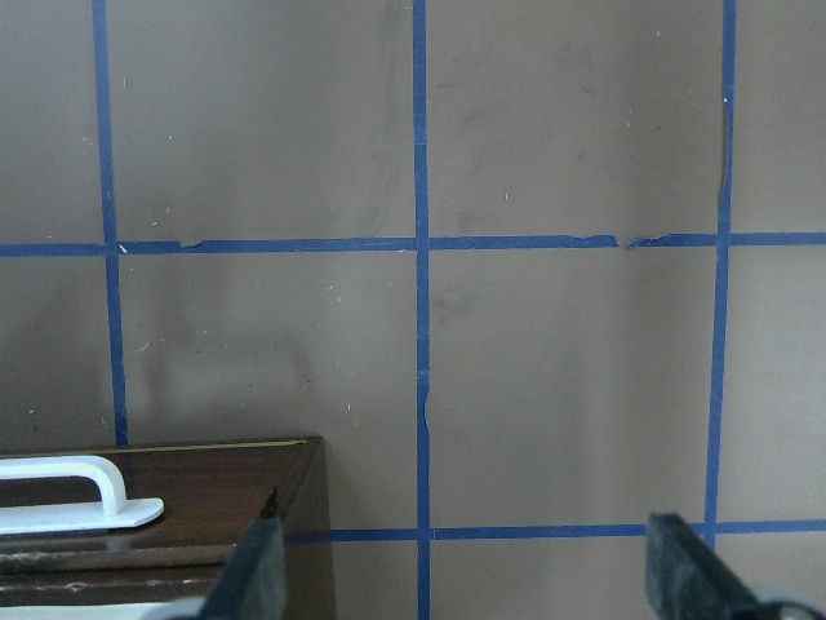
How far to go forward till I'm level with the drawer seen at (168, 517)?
187 mm
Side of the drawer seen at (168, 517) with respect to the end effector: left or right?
left
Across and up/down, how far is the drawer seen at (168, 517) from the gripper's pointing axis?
161 mm left / 85 mm down
